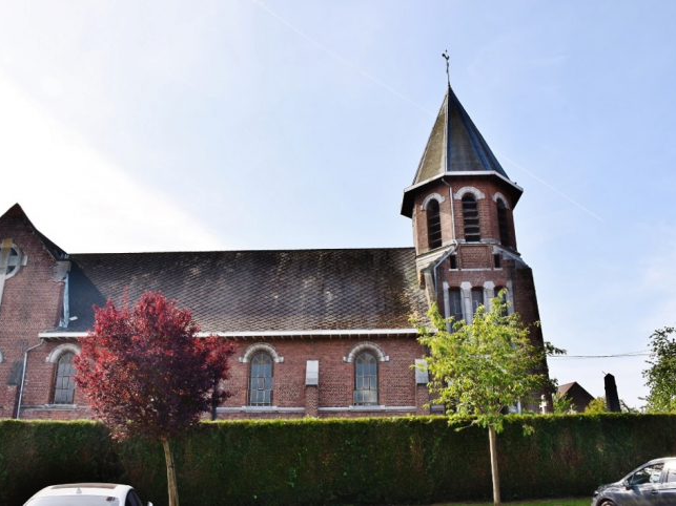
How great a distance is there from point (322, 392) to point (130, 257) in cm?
1184

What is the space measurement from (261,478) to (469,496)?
549cm

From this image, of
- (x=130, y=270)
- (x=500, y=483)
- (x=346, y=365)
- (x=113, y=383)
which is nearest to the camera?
(x=113, y=383)

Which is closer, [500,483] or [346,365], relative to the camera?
[500,483]

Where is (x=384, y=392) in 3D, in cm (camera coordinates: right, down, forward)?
(163, 491, 1933)

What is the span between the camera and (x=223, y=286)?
23238 mm

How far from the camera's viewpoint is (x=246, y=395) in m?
19.6

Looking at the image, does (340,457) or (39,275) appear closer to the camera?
(340,457)

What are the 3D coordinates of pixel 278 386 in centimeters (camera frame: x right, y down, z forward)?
(-214, 480, 1960)

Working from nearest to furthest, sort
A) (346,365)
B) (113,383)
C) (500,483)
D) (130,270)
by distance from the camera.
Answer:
(113,383) < (500,483) < (346,365) < (130,270)

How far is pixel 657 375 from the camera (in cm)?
2718

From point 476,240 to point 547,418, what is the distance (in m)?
8.63

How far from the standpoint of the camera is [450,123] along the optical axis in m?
25.4

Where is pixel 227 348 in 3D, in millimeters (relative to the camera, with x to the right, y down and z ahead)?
(-2847, 2456, 14114)

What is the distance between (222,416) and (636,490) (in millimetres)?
13083

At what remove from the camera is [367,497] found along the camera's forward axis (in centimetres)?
1416

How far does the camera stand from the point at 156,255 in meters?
25.6

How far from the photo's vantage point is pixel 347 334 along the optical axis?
1969 centimetres

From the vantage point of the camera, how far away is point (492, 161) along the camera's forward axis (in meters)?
24.3

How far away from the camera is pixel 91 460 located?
14.2 meters

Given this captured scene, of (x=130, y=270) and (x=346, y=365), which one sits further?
(x=130, y=270)

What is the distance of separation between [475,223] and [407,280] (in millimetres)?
3694

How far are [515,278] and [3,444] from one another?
1787 centimetres
